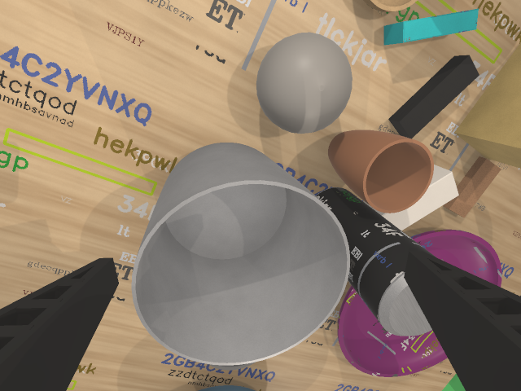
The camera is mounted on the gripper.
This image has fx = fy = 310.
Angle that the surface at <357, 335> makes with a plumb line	69°
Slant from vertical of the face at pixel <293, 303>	2°
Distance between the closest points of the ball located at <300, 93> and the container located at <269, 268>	0.9 inches
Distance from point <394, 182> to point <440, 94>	3.6 inches
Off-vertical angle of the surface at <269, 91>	29°
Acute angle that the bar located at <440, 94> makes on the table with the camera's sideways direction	44°
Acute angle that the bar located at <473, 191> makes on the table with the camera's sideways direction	61°
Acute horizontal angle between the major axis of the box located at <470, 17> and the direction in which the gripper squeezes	8°
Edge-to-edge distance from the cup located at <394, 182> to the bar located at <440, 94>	1.0 inches
